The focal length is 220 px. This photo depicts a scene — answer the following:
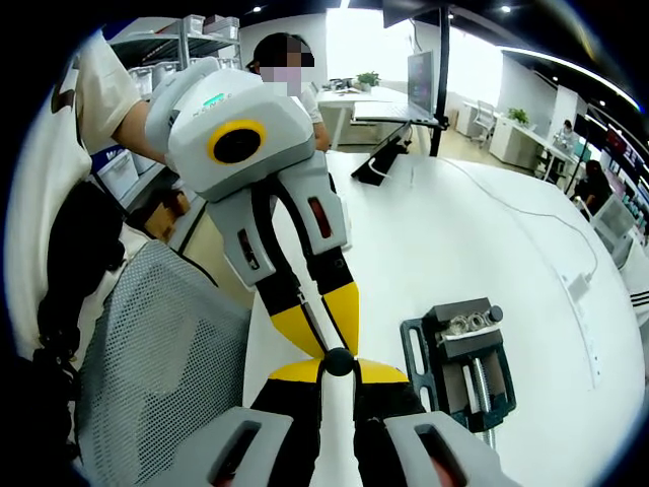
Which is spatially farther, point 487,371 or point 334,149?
point 334,149

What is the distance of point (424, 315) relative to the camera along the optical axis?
24.7 centimetres

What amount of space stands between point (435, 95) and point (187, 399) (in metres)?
0.888

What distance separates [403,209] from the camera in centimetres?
38.7

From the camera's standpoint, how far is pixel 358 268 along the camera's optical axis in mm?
300

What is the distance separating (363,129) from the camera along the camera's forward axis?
3142 millimetres

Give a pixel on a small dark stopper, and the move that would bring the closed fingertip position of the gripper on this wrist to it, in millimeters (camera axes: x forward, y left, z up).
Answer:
(337, 361), offset (-9, 2, 0)

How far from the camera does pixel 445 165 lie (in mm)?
529

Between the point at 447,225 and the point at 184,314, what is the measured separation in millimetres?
428

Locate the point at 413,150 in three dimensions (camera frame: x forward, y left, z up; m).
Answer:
(2.292, -0.975, 1.314)

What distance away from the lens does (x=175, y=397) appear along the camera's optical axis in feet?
0.455

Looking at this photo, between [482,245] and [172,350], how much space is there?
0.480m

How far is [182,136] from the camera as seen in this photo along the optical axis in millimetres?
63

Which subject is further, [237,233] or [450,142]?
[450,142]

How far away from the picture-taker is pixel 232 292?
112.4 centimetres

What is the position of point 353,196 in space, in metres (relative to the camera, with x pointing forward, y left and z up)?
(0.419, -0.039, 0.122)

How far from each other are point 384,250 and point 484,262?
176 millimetres

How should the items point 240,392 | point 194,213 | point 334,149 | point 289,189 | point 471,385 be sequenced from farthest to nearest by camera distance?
1. point 334,149
2. point 194,213
3. point 240,392
4. point 471,385
5. point 289,189
